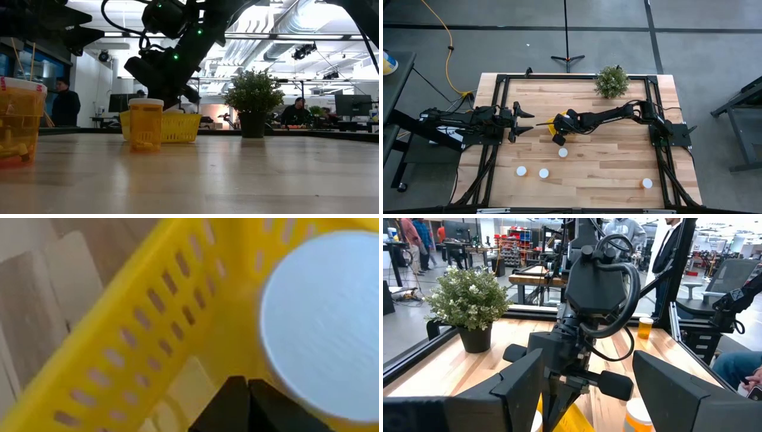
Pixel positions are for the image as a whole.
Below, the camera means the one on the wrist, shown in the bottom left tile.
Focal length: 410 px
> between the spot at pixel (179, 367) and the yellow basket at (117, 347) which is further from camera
The spot at pixel (179, 367)
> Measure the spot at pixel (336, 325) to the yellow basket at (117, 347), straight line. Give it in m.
0.060 m
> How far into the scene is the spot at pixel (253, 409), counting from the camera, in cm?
8.7 cm
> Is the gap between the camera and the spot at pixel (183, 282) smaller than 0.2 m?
Yes
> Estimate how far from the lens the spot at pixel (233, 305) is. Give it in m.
0.160 m
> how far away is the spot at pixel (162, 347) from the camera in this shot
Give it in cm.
13.8 cm
